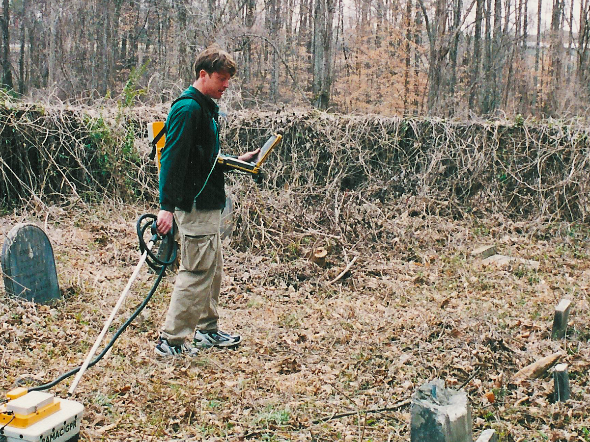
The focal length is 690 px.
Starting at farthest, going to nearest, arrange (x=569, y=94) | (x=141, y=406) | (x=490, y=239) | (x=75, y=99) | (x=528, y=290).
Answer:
1. (x=569, y=94)
2. (x=75, y=99)
3. (x=490, y=239)
4. (x=528, y=290)
5. (x=141, y=406)

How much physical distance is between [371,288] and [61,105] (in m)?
5.86

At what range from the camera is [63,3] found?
91.9 feet

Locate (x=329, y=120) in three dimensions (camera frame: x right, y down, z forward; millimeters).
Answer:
(519, -1506, 10483)

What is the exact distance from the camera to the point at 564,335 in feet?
17.7

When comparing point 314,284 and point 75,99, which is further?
point 75,99

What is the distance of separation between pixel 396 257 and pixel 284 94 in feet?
71.6

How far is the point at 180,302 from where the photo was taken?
5070mm

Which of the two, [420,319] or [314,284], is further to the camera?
[314,284]

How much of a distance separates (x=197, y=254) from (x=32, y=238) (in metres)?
2.09

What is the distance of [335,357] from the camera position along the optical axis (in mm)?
5224

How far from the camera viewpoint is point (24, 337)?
5.43m

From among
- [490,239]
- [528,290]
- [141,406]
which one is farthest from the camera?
[490,239]

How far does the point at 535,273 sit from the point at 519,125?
3.24 meters

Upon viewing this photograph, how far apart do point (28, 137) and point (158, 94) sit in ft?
11.5

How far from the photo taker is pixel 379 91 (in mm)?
28665

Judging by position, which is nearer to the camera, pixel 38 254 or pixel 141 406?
pixel 141 406

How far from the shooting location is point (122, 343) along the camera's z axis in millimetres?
5386

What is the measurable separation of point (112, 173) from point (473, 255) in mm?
5256

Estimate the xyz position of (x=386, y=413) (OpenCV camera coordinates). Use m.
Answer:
(0.56, 1.18, 4.21)

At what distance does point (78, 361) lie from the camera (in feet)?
16.5

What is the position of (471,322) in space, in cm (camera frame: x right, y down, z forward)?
(142, 82, 563)

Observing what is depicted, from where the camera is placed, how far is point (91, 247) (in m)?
8.29
